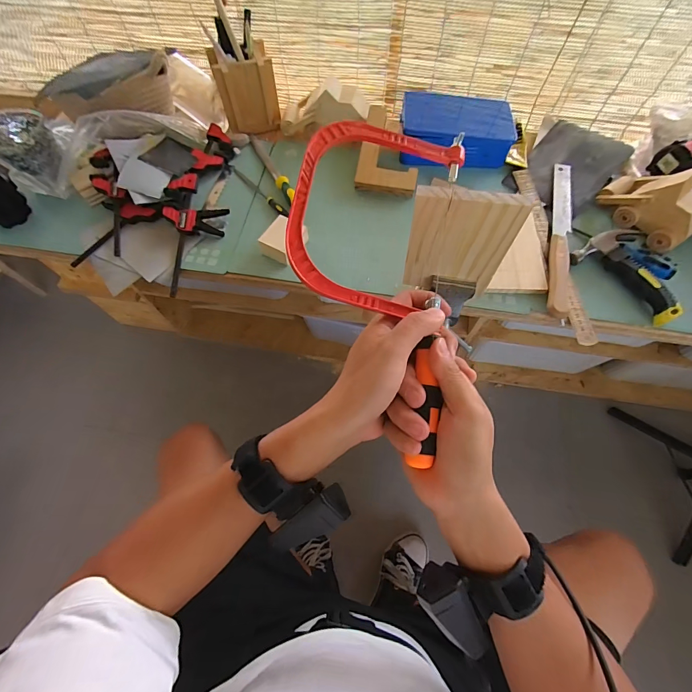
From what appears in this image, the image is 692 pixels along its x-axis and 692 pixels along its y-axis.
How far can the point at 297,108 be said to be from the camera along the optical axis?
2.171ft

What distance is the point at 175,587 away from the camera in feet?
0.928

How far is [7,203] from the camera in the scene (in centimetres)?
56.3

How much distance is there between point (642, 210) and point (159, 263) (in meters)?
0.735

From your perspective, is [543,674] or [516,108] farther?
[516,108]

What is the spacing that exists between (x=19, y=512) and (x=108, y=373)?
520 mm

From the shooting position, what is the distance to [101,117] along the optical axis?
22.29 inches

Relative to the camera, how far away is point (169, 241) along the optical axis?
0.559 meters

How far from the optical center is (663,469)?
920mm

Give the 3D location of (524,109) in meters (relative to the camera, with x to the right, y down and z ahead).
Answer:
(0.330, -0.436, 0.653)

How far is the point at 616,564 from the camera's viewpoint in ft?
1.633

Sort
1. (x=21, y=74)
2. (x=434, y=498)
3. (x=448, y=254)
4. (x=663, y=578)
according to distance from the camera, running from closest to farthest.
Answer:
(x=434, y=498)
(x=448, y=254)
(x=21, y=74)
(x=663, y=578)

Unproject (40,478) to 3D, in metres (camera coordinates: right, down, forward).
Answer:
(-1.019, 0.442, 1.181)

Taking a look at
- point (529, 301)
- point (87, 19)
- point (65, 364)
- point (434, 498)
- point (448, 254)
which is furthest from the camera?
point (65, 364)

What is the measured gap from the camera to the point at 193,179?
576mm

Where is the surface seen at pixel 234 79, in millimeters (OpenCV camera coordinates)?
(-186, -445, 592)

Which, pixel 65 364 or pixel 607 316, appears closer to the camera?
pixel 607 316

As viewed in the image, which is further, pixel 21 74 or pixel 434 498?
pixel 21 74

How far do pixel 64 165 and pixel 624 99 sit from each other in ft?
3.180

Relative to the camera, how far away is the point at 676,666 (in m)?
0.939

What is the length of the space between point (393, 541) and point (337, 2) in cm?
104.2

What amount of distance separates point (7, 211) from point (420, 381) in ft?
2.339

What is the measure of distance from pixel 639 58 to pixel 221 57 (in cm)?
67.8
